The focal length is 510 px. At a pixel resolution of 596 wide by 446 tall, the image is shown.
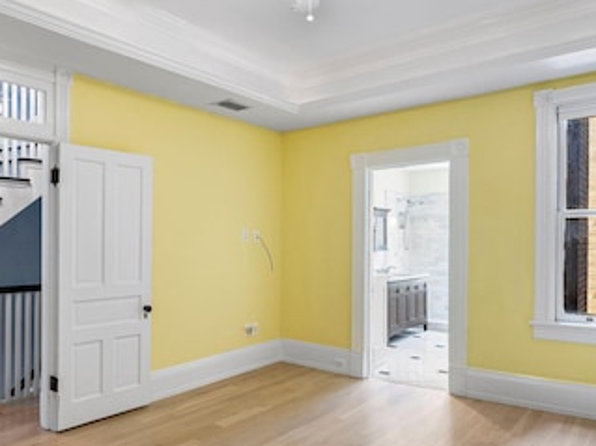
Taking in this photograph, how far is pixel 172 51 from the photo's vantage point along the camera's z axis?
153 inches

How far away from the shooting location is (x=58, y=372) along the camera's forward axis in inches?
139

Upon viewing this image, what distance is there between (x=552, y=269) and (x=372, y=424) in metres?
2.00

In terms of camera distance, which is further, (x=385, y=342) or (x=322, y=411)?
(x=385, y=342)

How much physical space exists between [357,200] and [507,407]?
2364 millimetres

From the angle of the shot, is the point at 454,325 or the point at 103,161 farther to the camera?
the point at 454,325

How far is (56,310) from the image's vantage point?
357 cm

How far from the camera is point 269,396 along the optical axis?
4.61 m

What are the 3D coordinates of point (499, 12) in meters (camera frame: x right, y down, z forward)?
(1.43, -1.54, 4.11)

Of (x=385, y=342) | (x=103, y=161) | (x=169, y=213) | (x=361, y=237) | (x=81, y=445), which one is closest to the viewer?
(x=81, y=445)

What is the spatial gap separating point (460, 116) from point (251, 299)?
109 inches

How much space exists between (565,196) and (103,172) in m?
3.83

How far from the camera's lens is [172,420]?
12.7 ft

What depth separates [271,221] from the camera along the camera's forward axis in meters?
5.99

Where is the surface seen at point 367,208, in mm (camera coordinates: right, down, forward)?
(686, -149, 5603)

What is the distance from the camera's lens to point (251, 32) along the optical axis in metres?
4.19

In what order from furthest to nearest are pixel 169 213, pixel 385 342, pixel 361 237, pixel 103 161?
pixel 385 342 → pixel 361 237 → pixel 169 213 → pixel 103 161

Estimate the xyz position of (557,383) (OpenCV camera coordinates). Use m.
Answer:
(2.08, 1.33, 4.53)

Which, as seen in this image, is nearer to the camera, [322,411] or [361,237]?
[322,411]

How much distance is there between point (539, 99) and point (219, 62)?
8.85 feet

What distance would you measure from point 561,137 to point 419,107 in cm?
123

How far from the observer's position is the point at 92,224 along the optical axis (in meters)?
3.82

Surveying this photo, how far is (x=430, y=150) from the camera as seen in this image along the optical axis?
517 centimetres
